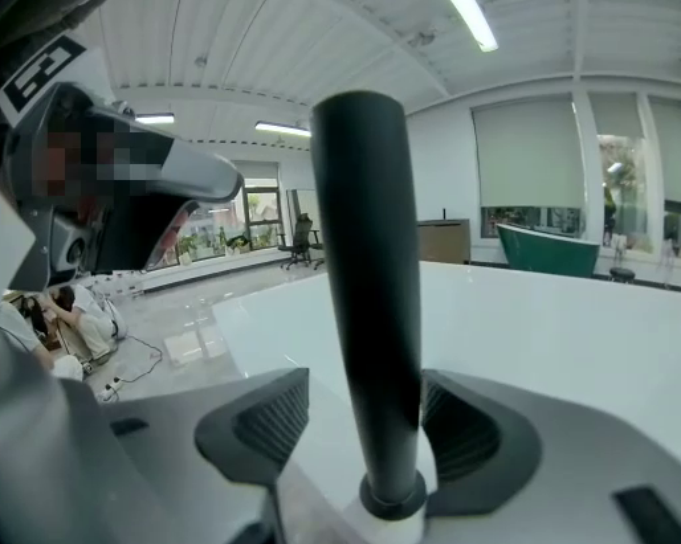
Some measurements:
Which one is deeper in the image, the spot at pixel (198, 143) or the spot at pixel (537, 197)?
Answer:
The spot at pixel (198, 143) is more distant.
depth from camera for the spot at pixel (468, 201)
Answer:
It's roughly 2.56 meters from the lens.
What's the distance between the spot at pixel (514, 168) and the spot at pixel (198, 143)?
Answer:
roughly 5.62 meters
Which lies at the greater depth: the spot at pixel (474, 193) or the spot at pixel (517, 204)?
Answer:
I'd go with the spot at pixel (474, 193).
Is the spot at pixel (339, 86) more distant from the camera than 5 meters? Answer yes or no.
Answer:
no
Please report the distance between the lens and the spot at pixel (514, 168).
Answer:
The spot at pixel (514, 168) sits about 1.94 meters away.
